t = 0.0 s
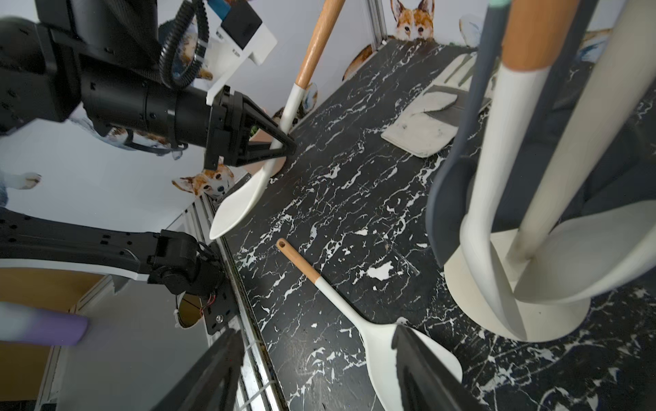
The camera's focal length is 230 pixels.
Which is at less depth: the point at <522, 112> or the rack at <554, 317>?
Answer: the point at <522, 112>
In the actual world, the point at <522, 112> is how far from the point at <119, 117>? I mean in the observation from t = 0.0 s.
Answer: 28.3 centimeters
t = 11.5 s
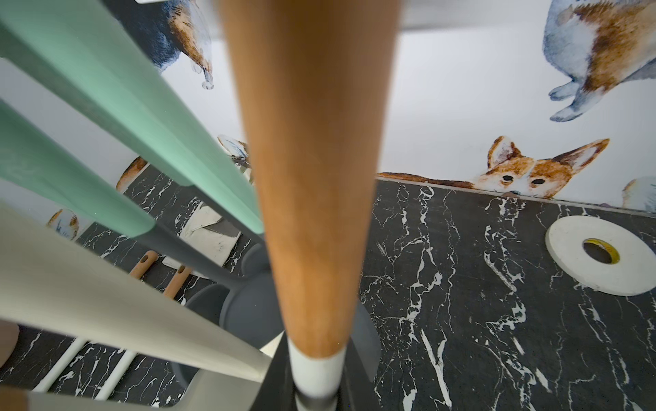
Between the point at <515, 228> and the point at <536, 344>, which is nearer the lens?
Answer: the point at <536, 344>
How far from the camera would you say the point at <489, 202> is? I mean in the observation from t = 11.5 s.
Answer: 42.8 centimeters
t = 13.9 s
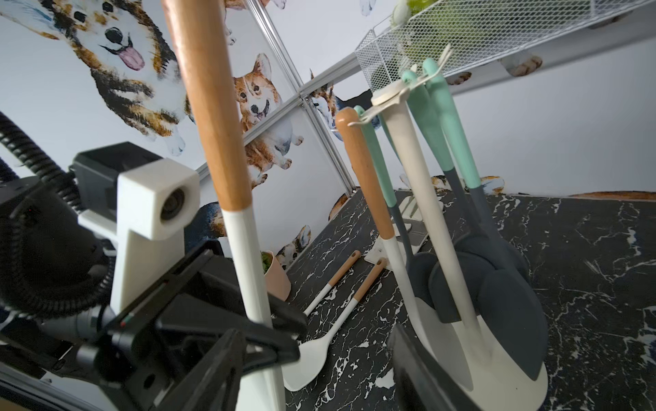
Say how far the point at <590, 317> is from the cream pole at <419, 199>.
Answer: 34.6 centimeters
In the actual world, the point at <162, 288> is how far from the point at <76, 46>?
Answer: 72.0 centimeters
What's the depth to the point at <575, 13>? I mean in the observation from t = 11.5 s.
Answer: 26.5 centimeters
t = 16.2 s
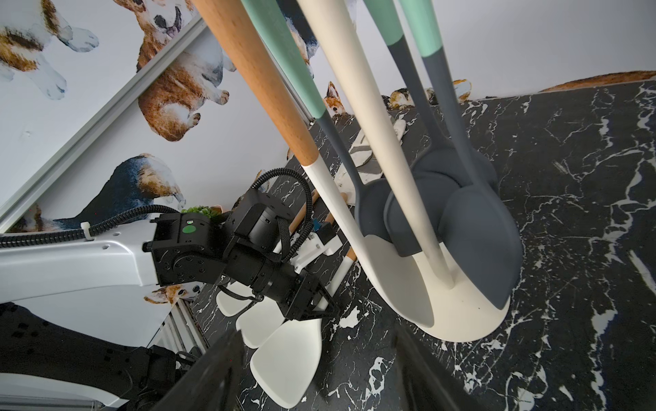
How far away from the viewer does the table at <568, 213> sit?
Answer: 29.8 centimeters
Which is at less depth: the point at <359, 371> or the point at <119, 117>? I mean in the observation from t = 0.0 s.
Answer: the point at <119, 117>
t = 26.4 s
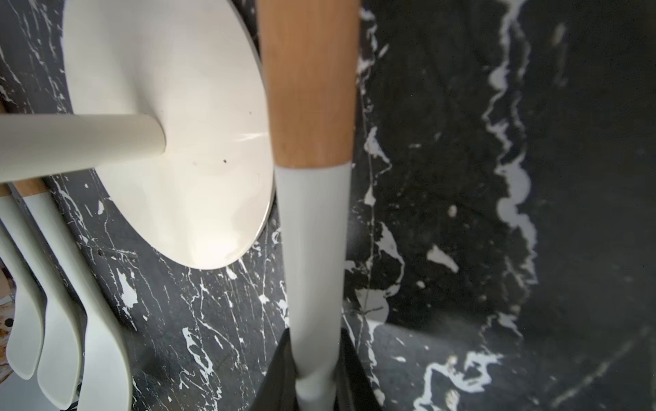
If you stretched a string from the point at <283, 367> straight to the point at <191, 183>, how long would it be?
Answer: 8.8 centimeters
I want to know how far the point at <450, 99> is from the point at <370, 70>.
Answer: 2.4 centimeters
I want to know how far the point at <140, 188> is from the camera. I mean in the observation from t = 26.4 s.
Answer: 13.3 centimeters
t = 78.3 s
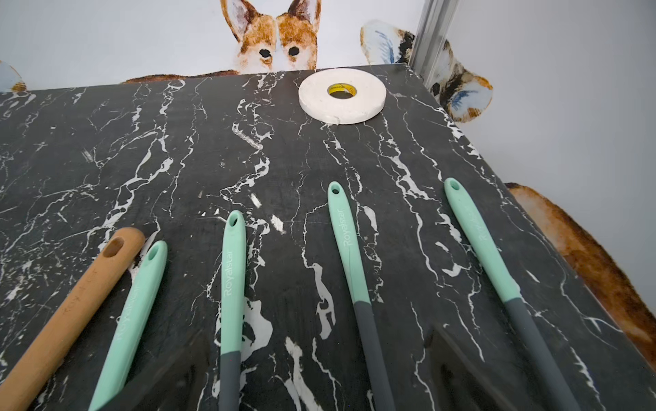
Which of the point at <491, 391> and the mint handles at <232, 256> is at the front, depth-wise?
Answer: the point at <491, 391>
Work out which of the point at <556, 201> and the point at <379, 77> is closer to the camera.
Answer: the point at <556, 201>
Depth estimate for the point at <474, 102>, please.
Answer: 34.0 centimeters
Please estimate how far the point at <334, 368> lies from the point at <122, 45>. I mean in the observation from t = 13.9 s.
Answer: 86.7 centimeters
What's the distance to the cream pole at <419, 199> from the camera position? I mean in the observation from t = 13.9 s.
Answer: 22.4 centimeters
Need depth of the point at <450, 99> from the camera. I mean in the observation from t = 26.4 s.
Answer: 6.4 centimeters
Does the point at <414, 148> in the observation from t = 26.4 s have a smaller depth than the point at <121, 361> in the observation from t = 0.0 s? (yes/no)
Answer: yes
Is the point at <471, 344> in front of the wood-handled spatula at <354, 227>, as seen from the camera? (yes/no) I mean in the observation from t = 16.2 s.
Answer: no
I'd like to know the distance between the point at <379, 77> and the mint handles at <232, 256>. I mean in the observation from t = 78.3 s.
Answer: 33.9 centimeters
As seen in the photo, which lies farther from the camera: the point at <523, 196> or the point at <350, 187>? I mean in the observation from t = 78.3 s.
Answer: the point at <523, 196>
